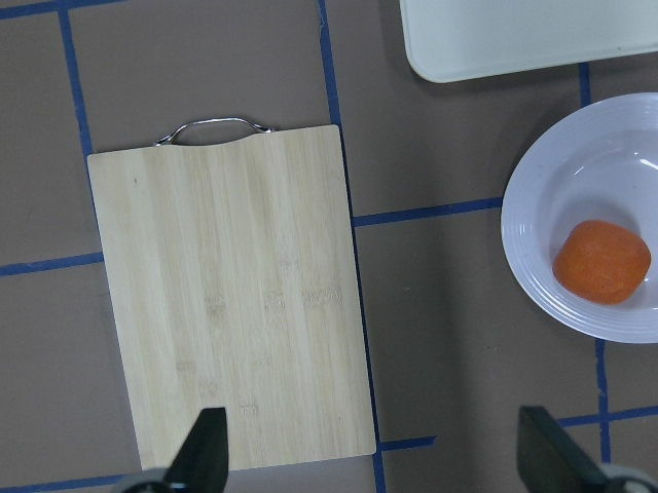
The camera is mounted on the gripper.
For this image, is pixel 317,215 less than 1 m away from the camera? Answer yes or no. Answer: Yes.
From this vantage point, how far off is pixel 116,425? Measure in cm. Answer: 50.0 cm.
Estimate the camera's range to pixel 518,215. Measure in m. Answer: 0.439 m.
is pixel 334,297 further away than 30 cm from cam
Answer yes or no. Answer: Yes.
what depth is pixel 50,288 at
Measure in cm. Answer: 48.2 cm.
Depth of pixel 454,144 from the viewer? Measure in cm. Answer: 46.3 cm.
